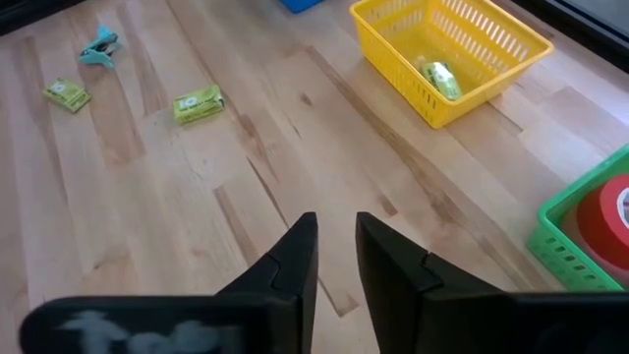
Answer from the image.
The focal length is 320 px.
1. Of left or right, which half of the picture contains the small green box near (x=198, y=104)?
Left
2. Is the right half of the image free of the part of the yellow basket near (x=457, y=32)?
No
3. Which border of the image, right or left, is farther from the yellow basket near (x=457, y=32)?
Left
